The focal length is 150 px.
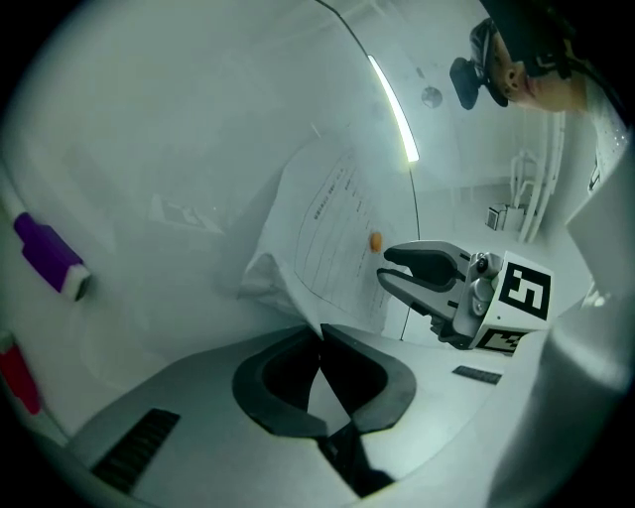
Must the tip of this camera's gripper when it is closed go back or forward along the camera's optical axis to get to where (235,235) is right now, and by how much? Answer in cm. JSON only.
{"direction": "back", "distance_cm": 3.5}

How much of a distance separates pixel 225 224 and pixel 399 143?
0.59 m

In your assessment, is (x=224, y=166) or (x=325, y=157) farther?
(x=325, y=157)

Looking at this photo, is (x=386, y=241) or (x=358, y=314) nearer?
(x=358, y=314)

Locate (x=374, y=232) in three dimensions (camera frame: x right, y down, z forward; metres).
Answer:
(0.087, -0.032, 0.217)

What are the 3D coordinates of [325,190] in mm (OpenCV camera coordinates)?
(8, -56, 127)

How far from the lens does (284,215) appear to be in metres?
0.11

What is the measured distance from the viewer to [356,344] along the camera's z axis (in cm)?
7.0

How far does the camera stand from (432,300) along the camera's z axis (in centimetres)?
13.7

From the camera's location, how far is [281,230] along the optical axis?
110 mm

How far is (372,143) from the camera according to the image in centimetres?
21.0

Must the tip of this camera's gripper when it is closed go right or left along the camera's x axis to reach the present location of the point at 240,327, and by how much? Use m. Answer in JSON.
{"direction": "left", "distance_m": 0.054}

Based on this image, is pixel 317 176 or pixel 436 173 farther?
pixel 436 173

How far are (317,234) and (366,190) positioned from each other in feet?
0.38

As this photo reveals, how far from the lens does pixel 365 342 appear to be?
0.07m

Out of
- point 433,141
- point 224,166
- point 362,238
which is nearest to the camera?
point 224,166

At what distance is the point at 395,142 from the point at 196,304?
0.54 meters

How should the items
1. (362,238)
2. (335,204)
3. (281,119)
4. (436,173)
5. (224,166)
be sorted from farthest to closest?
(436,173), (362,238), (335,204), (281,119), (224,166)

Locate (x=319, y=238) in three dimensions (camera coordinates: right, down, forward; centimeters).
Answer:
(0.2, -1.3, 13.3)

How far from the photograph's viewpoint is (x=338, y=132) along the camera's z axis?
13.8 centimetres

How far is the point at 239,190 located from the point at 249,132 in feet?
0.13

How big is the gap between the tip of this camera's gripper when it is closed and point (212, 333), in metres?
0.08

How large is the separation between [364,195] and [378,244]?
0.243ft

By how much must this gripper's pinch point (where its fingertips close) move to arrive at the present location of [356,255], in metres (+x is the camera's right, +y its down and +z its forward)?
(0.039, -0.051, 0.065)

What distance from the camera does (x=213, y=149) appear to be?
0.06 meters

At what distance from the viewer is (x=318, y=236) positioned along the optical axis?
132 millimetres

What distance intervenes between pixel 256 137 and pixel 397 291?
196 millimetres
